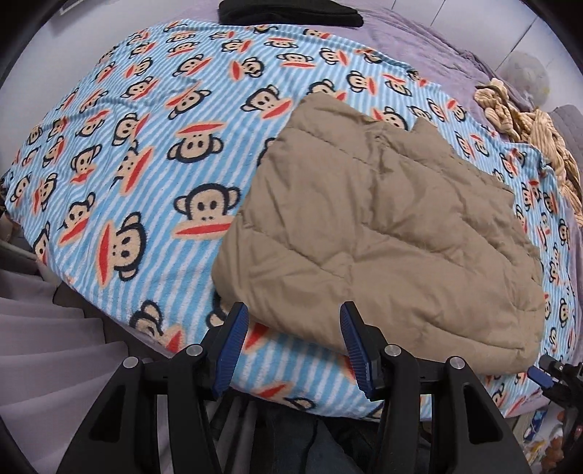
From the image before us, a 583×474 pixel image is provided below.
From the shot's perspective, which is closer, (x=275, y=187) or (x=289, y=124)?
(x=275, y=187)

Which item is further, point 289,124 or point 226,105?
point 226,105

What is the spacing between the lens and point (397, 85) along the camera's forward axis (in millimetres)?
367

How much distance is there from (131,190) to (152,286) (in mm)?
126

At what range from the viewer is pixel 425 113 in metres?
0.36

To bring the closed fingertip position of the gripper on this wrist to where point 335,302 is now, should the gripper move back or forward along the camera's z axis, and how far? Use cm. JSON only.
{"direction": "forward", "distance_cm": 3.5}

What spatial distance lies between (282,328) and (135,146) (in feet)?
0.98

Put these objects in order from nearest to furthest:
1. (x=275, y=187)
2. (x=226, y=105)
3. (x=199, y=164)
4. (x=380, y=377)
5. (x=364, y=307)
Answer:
(x=380, y=377) < (x=364, y=307) < (x=275, y=187) < (x=199, y=164) < (x=226, y=105)

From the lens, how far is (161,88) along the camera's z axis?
27.7 cm

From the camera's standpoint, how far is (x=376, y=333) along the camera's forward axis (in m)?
0.08

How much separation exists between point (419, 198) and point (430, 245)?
0.05 m

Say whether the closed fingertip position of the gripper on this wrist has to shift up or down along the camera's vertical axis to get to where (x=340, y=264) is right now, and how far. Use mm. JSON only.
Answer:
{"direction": "up", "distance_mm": 22}

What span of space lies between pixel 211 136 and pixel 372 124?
0.21 metres

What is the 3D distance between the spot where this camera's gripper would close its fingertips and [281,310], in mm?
36

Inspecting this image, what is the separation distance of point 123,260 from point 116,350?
2.476ft

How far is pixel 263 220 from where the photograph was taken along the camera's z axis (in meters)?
0.18

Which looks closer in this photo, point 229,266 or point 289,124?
point 229,266

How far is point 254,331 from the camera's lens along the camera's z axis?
0.632 feet

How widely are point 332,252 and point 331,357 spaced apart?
10.1 cm

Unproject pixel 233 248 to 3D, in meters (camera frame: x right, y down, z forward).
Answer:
(-0.047, 0.000, 0.171)

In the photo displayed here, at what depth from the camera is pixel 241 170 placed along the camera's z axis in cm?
25.5

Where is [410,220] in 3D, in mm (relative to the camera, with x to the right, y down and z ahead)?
(106, -27, 184)

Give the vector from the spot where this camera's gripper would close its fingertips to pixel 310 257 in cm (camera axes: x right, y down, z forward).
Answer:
(1.4, -2.9, 4.5)

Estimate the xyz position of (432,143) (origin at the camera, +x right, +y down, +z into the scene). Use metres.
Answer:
(0.188, -0.143, 0.238)

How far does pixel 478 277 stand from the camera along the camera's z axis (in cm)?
16.4

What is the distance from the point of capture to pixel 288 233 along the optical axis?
0.579 feet

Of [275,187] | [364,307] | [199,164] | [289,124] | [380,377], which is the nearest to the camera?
[380,377]
